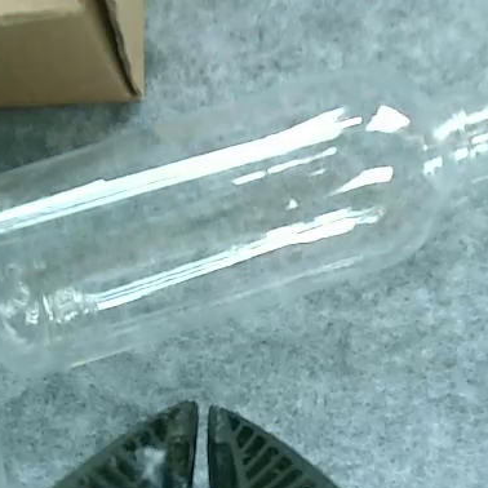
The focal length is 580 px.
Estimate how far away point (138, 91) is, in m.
0.143
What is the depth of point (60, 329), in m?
0.141
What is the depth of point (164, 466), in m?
0.104
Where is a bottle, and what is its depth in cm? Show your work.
Pixel: (91, 252)
Endpoints: (211, 111), (270, 298)
Apparent span = √((270 - 211)² + (298 - 111)²) = 196 px
True span ≈ 5.0 cm
Depth = focal length · true span / apparent span = 580 · 5.0 / 196 = 14.8 cm
